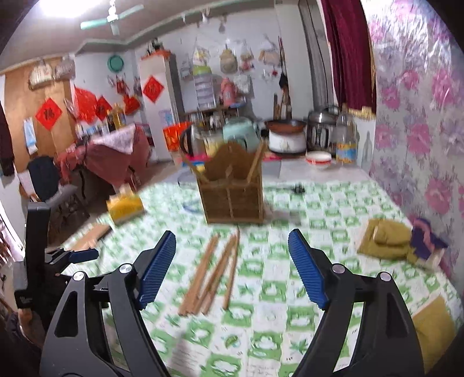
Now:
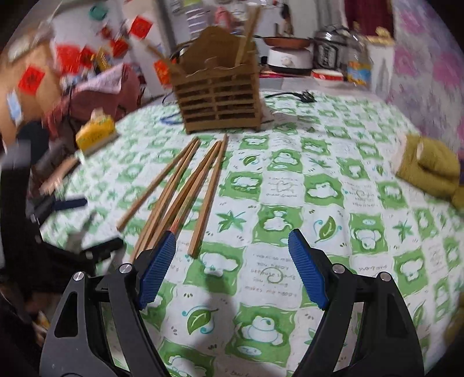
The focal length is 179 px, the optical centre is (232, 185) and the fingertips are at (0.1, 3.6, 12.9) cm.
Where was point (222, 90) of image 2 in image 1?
[236, 197]
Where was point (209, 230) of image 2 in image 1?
[234, 295]
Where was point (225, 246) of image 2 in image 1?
[243, 303]
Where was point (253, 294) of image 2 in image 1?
[260, 325]
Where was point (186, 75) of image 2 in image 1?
[209, 182]
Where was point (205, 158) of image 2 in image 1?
[225, 249]
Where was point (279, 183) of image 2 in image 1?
[274, 266]
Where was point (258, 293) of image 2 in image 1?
[263, 325]
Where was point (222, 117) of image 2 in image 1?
[235, 215]
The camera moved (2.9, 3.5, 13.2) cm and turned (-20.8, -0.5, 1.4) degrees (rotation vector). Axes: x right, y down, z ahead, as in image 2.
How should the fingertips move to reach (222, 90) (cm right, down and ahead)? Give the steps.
Match in image 1: (236, 197)
Lens distortion: too large to triangulate
Depth ≈ 25.9 cm
Right of the camera ≈ -1.5 cm
Down from the camera ≈ -15.2 cm
From the fingertips = (right, down, depth) − fingertips = (-1.5, -15.2, 25.9) − (0.1, 3.6, 12.9) = (-1.6, -18.8, 13.0) cm
Would the fingertips close on that exact spot? no
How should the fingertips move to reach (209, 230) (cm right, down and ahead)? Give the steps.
Match in image 1: (234, 295)
Lens distortion: large, but it has little effect on this depth
Without the rotation = (234, 295) rotated by (20.8, 0.5, -1.4) degrees = (237, 219)
Disparity in x = 237 − 209 = 28 px
Pixels from centre = 237 − 232 = 5 px
Depth = (focal length × move right − pixels from centre × move ahead) ÷ disparity = (179 × 2.9 − 5 × 13.2) ÷ 28 = (519.1 − 66) ÷ 28 = 453.1 ÷ 28 = 16.2 cm
Right of the camera = (x − centre x) × depth ÷ focal length = (209 − 232) × 16.2 ÷ 179 = -2.1 cm
Down from the camera = (y − centre y) × depth ÷ focal length = (230 − 185) × 16.2 ÷ 179 = 4.1 cm
From the fingertips = (right, down, depth) − fingertips = (-2.1, 4.1, 16.2) − (0.1, 3.6, 12.9) = (-2.2, 0.5, 3.3) cm
Would the fingertips close on that exact spot? no
